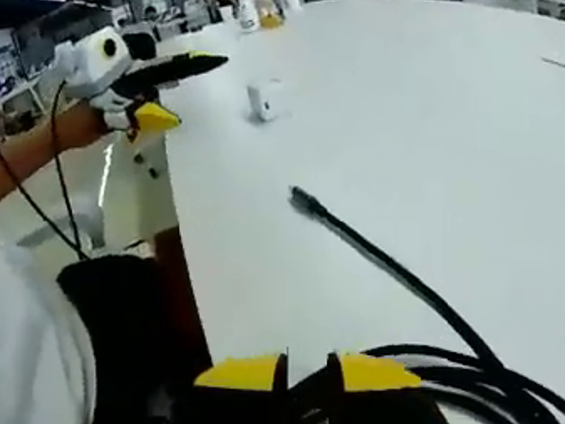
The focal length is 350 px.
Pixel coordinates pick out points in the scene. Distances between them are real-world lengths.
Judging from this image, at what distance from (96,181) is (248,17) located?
71.64 inches

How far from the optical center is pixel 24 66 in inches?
194.88

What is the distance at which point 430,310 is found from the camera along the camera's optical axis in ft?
0.50

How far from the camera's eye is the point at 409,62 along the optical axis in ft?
1.54

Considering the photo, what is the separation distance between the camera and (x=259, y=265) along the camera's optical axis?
201 mm

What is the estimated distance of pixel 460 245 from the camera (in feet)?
0.59

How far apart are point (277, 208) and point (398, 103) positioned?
0.659ft

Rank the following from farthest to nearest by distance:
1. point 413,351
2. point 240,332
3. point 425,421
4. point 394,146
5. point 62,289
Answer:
point 62,289
point 394,146
point 240,332
point 413,351
point 425,421

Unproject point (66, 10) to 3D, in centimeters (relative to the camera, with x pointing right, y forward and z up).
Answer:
(-407.6, 484.0, 363.3)

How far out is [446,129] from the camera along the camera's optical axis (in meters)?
0.29

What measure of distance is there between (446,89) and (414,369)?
0.34 m

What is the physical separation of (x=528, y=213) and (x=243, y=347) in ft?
0.61

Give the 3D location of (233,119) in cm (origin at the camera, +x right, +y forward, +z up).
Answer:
(-5.7, 40.0, 10.7)

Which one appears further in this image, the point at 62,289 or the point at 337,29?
the point at 337,29

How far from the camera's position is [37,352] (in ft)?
0.76

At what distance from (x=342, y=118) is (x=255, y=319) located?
9.35 inches

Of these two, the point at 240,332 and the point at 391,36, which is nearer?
the point at 240,332

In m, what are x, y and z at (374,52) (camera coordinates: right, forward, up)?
(0.155, 0.546, 0.272)

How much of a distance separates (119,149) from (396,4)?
2330mm

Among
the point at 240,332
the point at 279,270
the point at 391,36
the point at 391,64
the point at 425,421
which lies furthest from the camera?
the point at 391,36

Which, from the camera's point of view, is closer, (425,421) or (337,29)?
(425,421)

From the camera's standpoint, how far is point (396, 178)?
242mm

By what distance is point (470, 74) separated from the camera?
0.39 m
